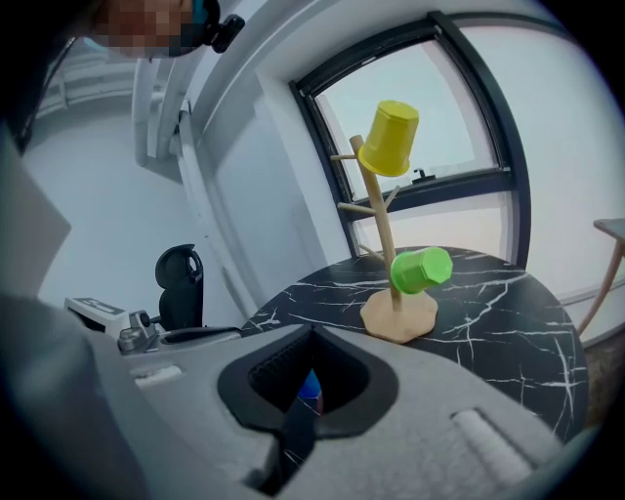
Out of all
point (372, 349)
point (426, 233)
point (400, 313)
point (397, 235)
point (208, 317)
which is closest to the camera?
point (372, 349)

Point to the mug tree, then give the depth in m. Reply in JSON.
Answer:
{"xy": [398, 318], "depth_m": 0.247}

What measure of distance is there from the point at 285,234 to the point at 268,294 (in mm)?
636

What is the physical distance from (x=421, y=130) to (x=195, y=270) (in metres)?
1.286

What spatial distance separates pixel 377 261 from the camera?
0.532 m

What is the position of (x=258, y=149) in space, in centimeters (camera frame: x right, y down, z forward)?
(-27.7, -50.4, 62.6)

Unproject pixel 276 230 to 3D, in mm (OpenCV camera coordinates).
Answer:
(-199, -107, 774)

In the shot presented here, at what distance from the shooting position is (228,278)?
3.052 ft

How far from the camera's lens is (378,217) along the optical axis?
0.728ft

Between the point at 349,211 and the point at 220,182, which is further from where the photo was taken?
the point at 220,182

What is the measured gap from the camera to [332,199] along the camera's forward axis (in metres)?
0.781

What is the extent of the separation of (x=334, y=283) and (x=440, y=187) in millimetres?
640

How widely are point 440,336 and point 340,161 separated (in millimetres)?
857

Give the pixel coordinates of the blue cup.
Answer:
(312,387)

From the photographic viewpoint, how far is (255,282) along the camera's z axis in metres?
1.194

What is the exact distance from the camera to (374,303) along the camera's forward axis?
1.042 feet

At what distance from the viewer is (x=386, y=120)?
0.370 feet

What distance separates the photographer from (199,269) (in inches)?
23.97

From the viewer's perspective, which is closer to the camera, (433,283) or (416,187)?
(433,283)
